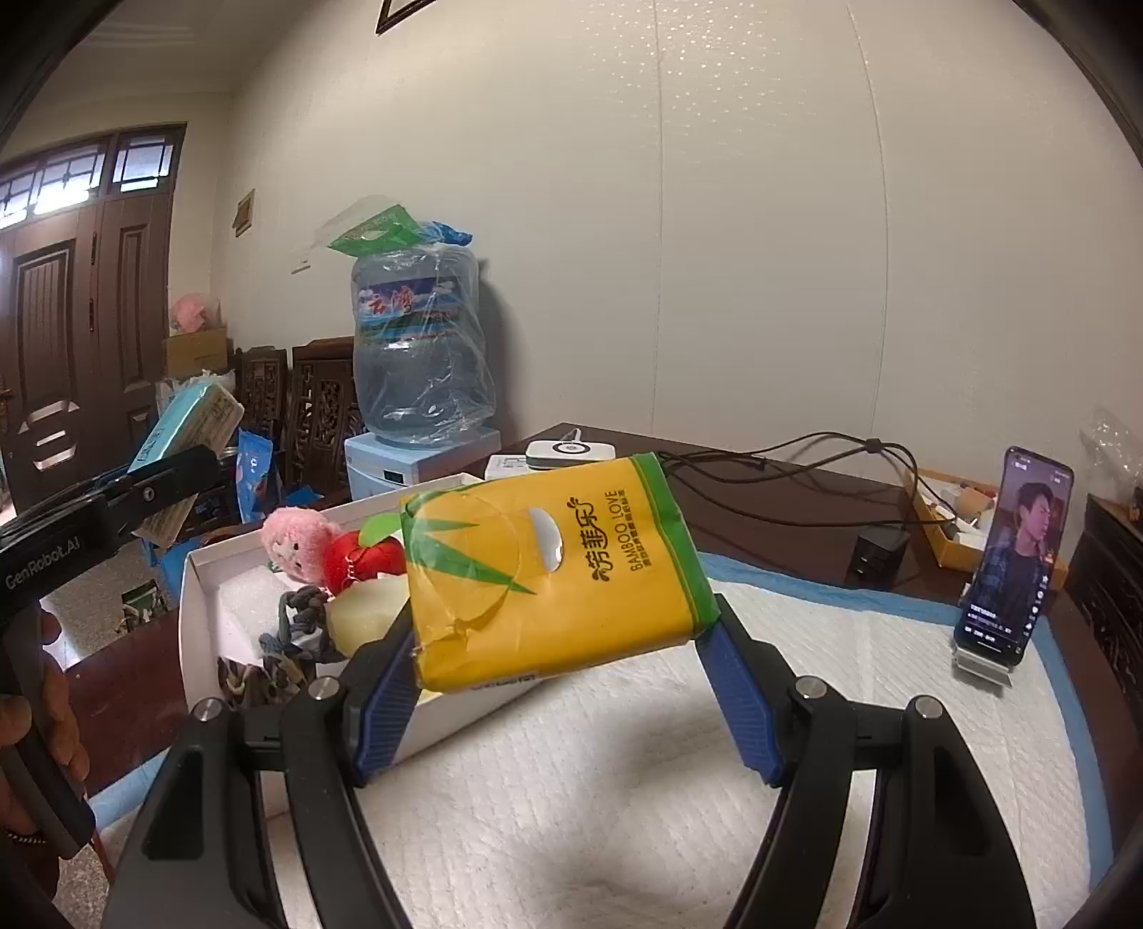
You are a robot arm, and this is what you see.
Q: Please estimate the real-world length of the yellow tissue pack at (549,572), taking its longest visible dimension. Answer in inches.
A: 2.8 inches
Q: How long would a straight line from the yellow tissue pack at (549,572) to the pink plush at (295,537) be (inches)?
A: 11.3 inches
